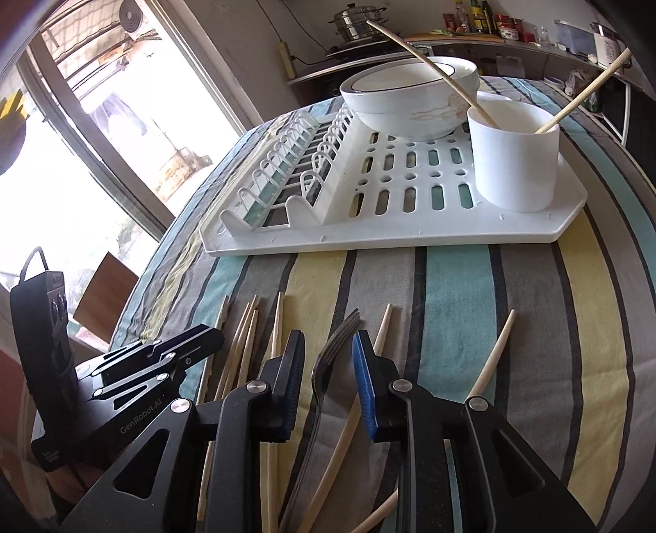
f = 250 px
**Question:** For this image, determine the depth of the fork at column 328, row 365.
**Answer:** 14.5 cm, roughly.

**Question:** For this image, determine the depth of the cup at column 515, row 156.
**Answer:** 10.4 cm, roughly.

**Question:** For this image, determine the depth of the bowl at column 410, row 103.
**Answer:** 17.0 cm, roughly.

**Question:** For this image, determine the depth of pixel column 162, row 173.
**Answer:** 277.3 cm, roughly.

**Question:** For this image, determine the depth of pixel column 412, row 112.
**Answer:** 17.9 cm, roughly.

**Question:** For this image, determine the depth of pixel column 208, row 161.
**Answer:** 267.7 cm, roughly.

